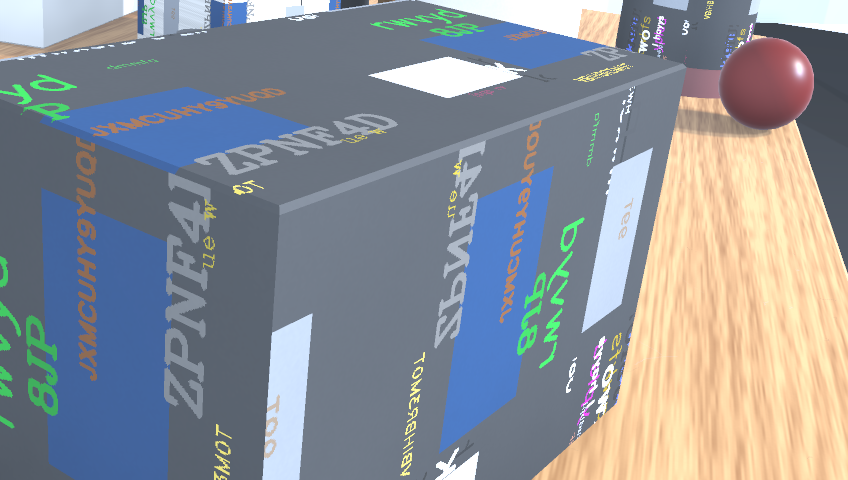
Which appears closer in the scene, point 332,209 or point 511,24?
point 332,209

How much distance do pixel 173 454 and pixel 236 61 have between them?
71 mm

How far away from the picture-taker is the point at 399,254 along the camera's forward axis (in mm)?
152

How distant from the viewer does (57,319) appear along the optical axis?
15.7 centimetres

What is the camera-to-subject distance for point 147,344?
0.481 ft

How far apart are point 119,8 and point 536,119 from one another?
0.449 meters

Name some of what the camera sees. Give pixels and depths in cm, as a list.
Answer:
- ball (766, 83): 48.5 cm

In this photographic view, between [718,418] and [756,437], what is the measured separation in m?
0.010

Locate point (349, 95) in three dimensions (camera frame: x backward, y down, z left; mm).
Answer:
(-174, -23, 12)

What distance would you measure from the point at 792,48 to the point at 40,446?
41.2 cm

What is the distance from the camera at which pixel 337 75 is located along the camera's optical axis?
0.608 feet

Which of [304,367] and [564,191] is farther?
[564,191]

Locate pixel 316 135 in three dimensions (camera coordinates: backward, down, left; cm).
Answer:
(-15.3, -1.5, 1.5)

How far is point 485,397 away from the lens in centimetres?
19.2

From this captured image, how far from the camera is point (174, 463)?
0.150m

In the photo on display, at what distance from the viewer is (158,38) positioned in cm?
19.5

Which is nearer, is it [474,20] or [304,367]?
[304,367]

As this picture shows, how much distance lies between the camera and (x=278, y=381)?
0.448 feet
